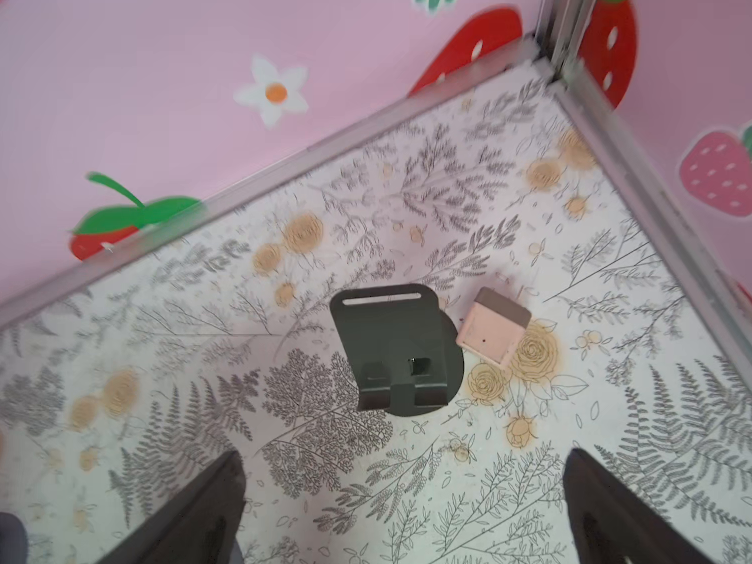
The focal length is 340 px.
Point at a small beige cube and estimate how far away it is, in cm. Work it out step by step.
Location: (497, 319)
Opposite edges: (479, 356), (508, 299)
Span in pixels = √((508 − 479)² + (356 − 299)²) = 64 px
True span ≈ 4.4 cm
Depth = focal length × true span / span in pixels = 340 × 4.4 / 64 = 23.4 cm
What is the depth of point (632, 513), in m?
0.069
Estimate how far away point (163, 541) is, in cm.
6.5
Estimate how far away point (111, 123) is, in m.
0.264
